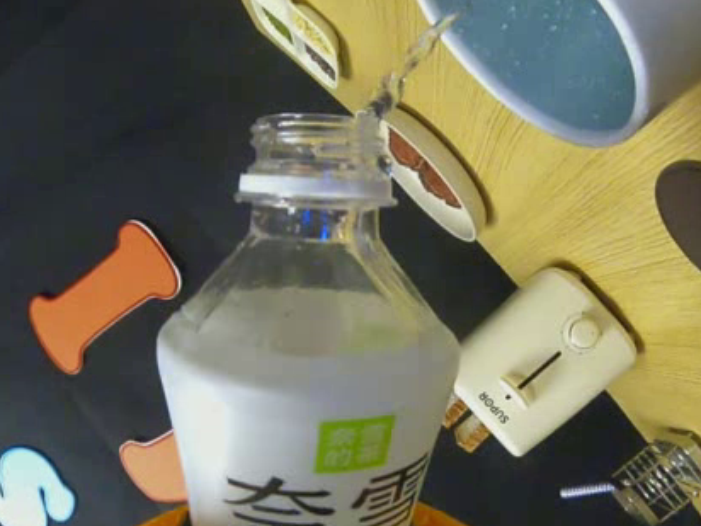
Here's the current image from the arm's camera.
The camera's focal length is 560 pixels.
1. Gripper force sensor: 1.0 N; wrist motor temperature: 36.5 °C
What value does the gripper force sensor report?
1.0 N
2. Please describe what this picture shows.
The picture shows a close view of a plastic bottle with a white label, with a cream toaster, dishes, a container with a blue interior and orange shapes around it on yellow wood-grain and black surfaces.
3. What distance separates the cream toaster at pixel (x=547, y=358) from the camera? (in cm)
45.6 cm
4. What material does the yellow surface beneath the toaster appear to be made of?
The surface appears to be made of wood or a wood-effect material.
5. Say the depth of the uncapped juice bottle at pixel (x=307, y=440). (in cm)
8.9 cm
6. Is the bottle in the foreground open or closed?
Open, with no cap
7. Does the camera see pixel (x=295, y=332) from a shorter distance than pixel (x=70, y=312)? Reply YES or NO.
YES
